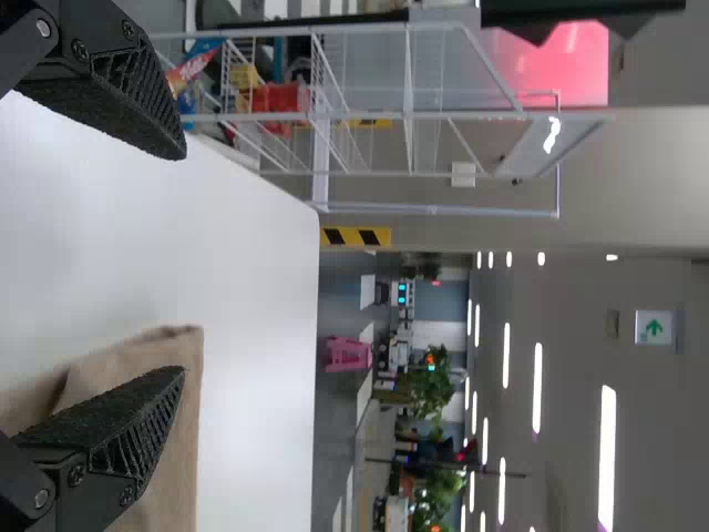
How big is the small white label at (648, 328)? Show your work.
True span ≈ 23.3 cm
Opposite edges: (635, 328), (672, 328)
Span in the image = 672 - 635 = 37 px
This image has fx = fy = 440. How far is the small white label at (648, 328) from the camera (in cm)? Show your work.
Distance = focal length × true span / span in the image = 440 × 23.3 / 37 = 277.1 cm
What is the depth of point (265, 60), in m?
2.161
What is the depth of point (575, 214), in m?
2.113
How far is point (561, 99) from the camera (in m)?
2.242
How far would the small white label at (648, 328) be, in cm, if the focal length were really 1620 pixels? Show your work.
Distance = focal length × true span / span in the image = 1620 × 23.3 / 37 = 1020.2 cm
